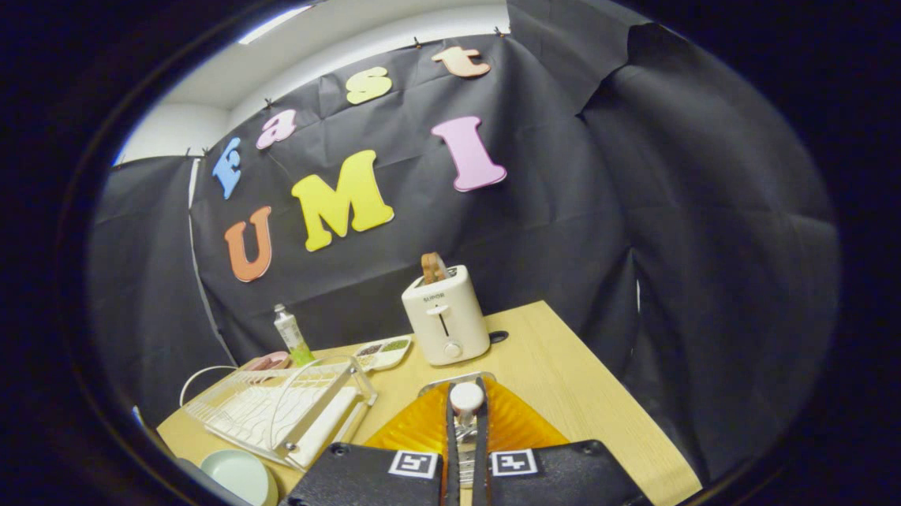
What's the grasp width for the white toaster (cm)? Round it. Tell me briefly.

Close to 12cm.

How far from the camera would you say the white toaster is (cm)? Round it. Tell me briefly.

About 42cm from the camera.

